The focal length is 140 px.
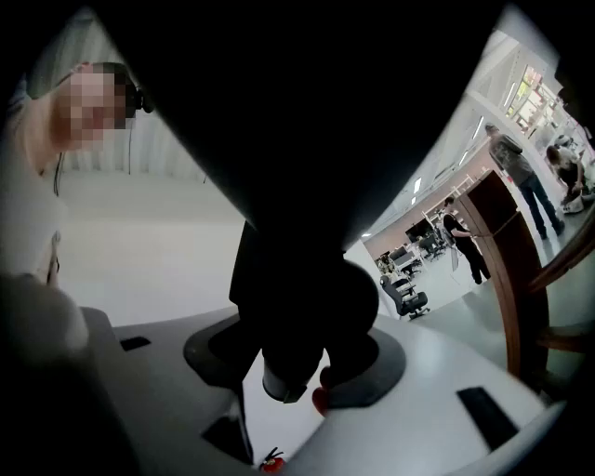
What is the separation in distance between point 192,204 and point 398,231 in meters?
6.658

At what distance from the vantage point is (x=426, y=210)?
4566mm

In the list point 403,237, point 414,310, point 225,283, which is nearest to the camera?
point 225,283

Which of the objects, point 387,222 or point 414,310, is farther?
point 387,222

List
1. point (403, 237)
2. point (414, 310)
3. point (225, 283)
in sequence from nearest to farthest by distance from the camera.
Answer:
point (225, 283) → point (414, 310) → point (403, 237)

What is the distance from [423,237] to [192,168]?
6537 mm

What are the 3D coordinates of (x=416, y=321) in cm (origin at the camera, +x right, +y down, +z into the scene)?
(178.3, 130.0, 159.0)

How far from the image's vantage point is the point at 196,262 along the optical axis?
0.737 m

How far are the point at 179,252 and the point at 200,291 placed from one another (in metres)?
0.276

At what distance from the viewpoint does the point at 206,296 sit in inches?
26.46

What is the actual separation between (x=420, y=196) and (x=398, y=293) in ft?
16.152

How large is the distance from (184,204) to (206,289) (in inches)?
27.02

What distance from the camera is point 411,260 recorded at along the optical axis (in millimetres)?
3599

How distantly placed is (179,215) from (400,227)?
676.6cm

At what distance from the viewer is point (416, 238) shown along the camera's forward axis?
15.645 feet

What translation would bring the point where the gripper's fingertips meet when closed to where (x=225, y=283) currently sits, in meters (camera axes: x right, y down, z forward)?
(-0.471, 0.245, 0.705)

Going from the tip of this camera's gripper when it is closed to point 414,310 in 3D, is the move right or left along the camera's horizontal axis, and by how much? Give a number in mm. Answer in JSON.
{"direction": "right", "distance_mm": 1840}

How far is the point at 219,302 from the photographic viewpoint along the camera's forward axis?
702mm

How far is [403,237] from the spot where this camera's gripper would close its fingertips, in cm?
665.0

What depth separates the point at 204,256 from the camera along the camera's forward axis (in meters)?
0.795

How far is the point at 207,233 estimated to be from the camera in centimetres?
92.2

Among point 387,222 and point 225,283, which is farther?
point 387,222

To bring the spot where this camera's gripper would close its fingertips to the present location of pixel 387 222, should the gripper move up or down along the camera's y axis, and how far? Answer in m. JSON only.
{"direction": "up", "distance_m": 0.656}

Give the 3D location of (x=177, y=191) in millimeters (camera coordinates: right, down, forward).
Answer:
(-1019, -375, 914)

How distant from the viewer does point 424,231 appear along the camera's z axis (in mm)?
4585

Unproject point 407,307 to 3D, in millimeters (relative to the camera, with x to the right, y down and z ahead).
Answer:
(1794, 1189, 1874)
